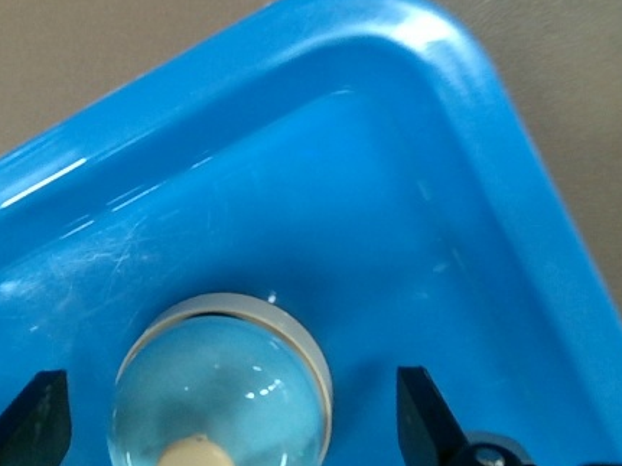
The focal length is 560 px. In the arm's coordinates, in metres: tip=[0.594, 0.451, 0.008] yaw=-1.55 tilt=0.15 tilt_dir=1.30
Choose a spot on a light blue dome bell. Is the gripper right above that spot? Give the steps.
Light blue dome bell: pixel (222, 411)
Spot straight below the gripper: (232, 378)
Offset right in the image ≈ 0.004 m
Offset up in the image ≈ 0.004 m
Image right, in the arm's axes = (cos(yaw), sin(yaw)) = (cos(-1.55), sin(-1.55)) = (0.021, -1.000)
Image up, in the arm's axes = (-sin(yaw), cos(yaw)) = (1.000, 0.021)
Move = offset right × image right + offset up × image up = 0.004 × (0.021, -1.000) + 0.004 × (1.000, 0.021) = (0.004, -0.004) m
New position = tip + move = (0.594, 0.451) + (0.004, -0.004) = (0.598, 0.447) m
Length of the move = √(0.004² + (-0.004)²) = 0.006 m
Lined up (within 0.02 m)? 0.006 < 0.02, so yes
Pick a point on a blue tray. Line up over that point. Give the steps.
Blue tray: pixel (381, 7)
Spot straight below the gripper: (232, 378)
Offset right in the image ≈ 0.042 m
Offset up in the image ≈ 0.101 m
Image right, in the arm's axes = (cos(yaw), sin(yaw)) = (cos(-1.55), sin(-1.55)) = (0.021, -1.000)
Image up, in the arm's axes = (-sin(yaw), cos(yaw)) = (1.000, 0.021)
Move = offset right × image right + offset up × image up = 0.042 × (0.021, -1.000) + 0.101 × (1.000, 0.021) = (0.102, -0.040) m
New position = tip + move = (0.594, 0.451) + (0.102, -0.040) = (0.696, 0.411) m
Length of the move = √(0.102² + (-0.040)²) = 0.110 m
Lined up before moving (within 0.02 m)? 0.110 ≥ 0.02, so no
